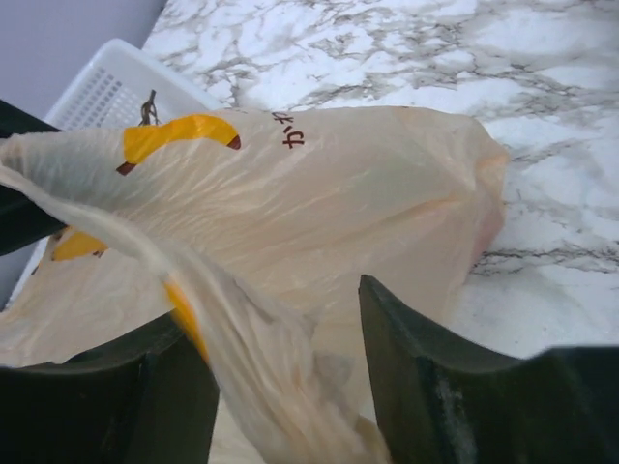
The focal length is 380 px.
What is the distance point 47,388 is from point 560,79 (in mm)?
448

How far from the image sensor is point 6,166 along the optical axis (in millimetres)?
130

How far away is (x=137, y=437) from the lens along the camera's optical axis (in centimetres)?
6.8

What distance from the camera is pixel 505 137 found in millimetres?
366

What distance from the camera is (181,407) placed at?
0.089 m

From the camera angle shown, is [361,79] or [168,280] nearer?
[168,280]

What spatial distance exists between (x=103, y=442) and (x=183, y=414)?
0.031 metres

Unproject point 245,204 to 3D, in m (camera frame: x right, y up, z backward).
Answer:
(-0.031, 0.014, -0.175)

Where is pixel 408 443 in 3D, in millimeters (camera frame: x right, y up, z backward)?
(20, -44, -80)

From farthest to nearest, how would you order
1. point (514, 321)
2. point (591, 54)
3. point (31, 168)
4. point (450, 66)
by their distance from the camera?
point (450, 66), point (591, 54), point (514, 321), point (31, 168)

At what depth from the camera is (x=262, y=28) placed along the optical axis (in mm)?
590

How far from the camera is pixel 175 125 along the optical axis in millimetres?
159

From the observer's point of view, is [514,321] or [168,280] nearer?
[168,280]

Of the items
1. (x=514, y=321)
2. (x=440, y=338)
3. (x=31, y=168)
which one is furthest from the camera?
(x=514, y=321)

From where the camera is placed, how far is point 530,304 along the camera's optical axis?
31.0 cm

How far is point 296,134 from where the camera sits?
183 millimetres

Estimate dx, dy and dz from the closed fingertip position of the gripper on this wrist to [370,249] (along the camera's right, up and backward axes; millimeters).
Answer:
(40, 11, -70)

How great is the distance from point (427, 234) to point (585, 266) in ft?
0.542

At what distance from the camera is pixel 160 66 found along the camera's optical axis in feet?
1.584

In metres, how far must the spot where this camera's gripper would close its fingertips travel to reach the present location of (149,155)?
0.080

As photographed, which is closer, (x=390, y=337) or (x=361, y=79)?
(x=390, y=337)

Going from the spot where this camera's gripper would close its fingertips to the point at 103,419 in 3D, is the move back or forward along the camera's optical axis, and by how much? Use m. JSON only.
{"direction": "back", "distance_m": 0.091}

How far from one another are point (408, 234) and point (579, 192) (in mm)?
198

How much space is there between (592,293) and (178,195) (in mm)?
313

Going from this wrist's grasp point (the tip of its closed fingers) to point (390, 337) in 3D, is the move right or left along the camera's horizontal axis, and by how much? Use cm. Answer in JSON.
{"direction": "right", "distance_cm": 2.6}

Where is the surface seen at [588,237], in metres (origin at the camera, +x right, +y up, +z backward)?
(0.227, -0.003, -0.307)
